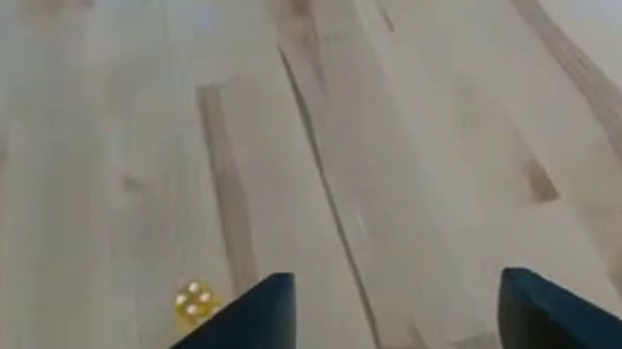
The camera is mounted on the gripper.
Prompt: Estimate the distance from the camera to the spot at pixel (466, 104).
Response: about 0.281 meters

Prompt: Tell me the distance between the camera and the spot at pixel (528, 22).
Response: about 0.309 meters

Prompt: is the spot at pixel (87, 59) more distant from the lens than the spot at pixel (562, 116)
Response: yes

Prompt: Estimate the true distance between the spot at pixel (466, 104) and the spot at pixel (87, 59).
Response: about 0.187 meters

